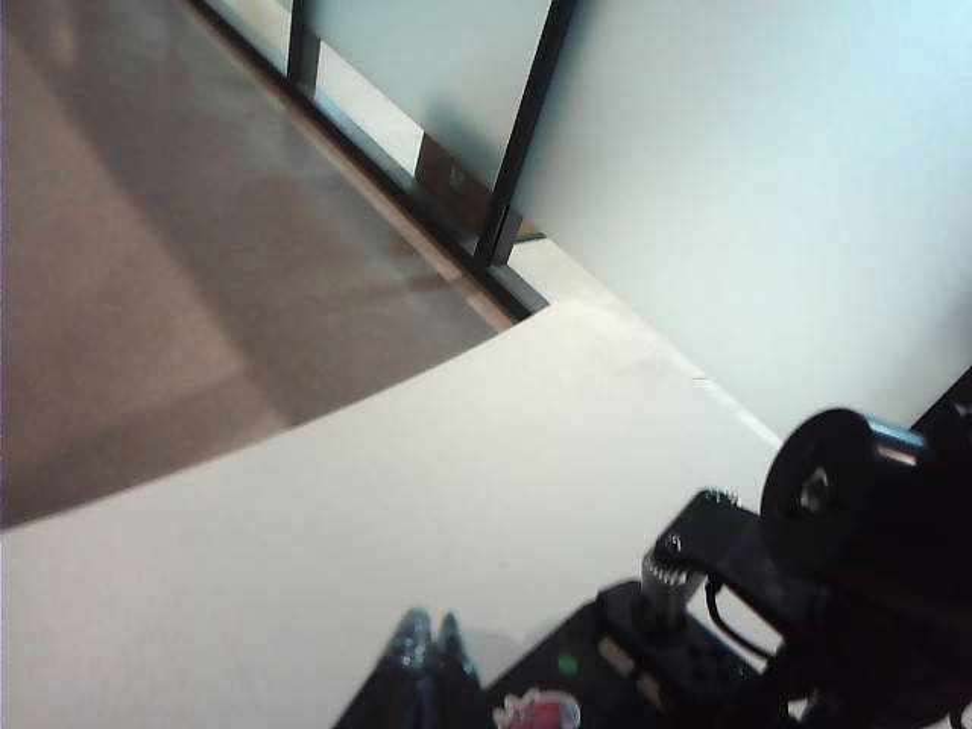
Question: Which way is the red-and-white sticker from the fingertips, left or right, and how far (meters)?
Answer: right: 0.032 m

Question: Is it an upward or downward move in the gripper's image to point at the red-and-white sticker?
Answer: down

